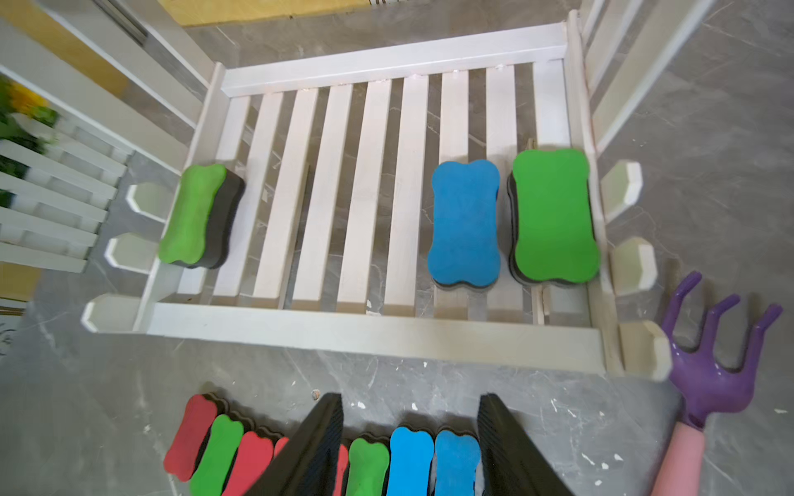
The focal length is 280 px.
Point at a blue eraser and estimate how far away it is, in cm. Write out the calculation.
Pixel: (465, 223)
Endpoints: (463, 163), (463, 284)
Size in the image = 284 - 163 = 121 px
Physical size ≈ 6.9 cm
Depth = focal length * physical size / size in the image = 280 * 6.9 / 121 = 16.0 cm
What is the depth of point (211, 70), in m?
0.239
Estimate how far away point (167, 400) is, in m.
0.325
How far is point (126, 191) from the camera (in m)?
0.424
